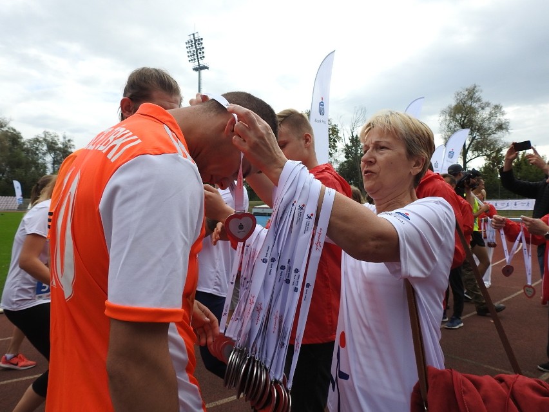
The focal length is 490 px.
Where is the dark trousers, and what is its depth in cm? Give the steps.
Position in the image: (35, 336)
Endpoints: (29, 307), (45, 396)
Span in pixels = sqrt((45 - 29)^2 + (396 - 307)^2) = 90 px
Real span ≈ 43.4 cm
Distance from the camera = focal length * real span / span in pixels = 490 * 43.4 / 90 = 236.3 cm
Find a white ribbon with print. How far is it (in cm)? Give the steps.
Position in the image: (310, 274)
Endpoints: (289, 389), (328, 187)
Span in pixels = sqrt((328 - 289)^2 + (389 - 187)^2) = 206 px
Real span ≈ 52.8 cm
Distance from the camera = focal length * real span / span in pixels = 490 * 52.8 / 206 = 125.6 cm
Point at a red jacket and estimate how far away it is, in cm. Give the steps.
Position in the image: (325, 275)
Endpoints: (318, 342), (331, 166)
Span in pixels = sqrt((331 - 318)^2 + (342 - 166)^2) = 176 px
Real span ≈ 65.0 cm
Distance from the camera = focal length * real span / span in pixels = 490 * 65.0 / 176 = 181.0 cm
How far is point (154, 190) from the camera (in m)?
1.048
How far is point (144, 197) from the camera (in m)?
1.044
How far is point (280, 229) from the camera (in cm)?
128.2
